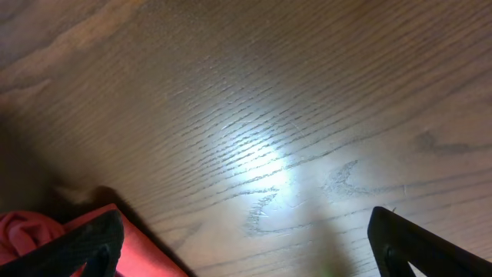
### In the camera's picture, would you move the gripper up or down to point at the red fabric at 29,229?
down

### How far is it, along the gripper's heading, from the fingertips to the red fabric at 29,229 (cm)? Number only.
9.9

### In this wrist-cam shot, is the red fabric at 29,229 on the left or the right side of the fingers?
left

